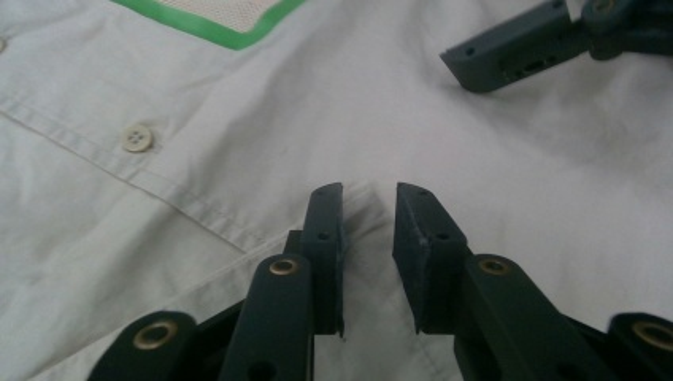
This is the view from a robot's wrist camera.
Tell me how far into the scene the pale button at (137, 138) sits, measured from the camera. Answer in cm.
11.9cm
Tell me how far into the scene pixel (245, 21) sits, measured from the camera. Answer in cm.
14.3cm
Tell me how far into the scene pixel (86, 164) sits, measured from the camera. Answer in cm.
11.6cm
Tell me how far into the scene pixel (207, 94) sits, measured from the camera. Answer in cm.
12.7cm
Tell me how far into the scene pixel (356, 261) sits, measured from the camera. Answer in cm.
9.7cm
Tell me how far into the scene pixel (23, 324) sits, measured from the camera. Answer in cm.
9.4cm
